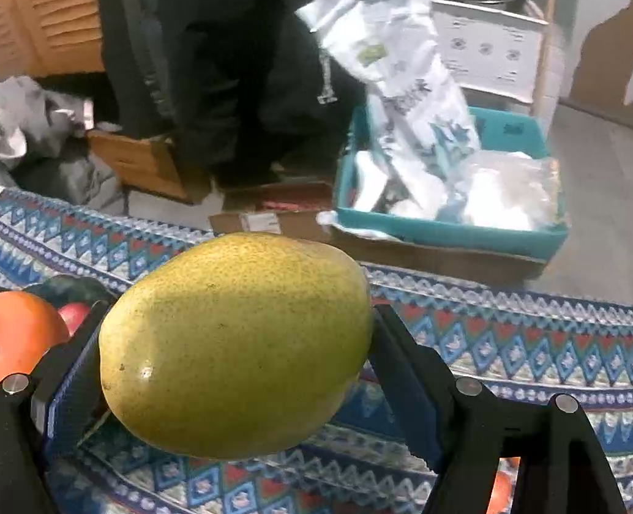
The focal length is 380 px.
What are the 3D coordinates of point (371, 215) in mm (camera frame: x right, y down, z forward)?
(74, -54, 499)

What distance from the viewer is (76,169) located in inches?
34.38

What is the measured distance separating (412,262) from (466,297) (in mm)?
176

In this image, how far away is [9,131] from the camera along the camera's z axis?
0.59 m

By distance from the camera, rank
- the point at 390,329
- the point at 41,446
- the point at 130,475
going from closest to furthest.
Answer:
the point at 41,446 → the point at 390,329 → the point at 130,475

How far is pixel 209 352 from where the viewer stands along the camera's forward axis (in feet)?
0.24

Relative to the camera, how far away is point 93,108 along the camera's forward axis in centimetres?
91.6

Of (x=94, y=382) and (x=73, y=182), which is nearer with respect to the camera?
(x=94, y=382)

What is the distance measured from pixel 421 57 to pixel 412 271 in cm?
33.8

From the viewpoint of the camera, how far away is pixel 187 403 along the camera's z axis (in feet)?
0.24

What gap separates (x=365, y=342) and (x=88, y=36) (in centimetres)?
88.0

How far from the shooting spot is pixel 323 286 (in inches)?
3.50

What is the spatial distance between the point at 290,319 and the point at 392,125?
1.616 feet

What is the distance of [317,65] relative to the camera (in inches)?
20.60

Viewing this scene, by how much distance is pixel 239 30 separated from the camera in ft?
1.53

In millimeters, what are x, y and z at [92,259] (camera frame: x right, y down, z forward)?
(-305, 10, 456)

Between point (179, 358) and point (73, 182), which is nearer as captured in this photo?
point (179, 358)

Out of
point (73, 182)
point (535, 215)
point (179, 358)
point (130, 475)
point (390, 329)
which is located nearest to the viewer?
point (179, 358)

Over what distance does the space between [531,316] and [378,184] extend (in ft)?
1.02

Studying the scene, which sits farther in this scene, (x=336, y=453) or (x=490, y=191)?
(x=490, y=191)

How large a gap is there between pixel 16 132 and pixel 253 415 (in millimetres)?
880

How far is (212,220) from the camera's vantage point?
782 millimetres

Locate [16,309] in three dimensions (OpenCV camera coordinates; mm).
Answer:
(-131, 29, 130)
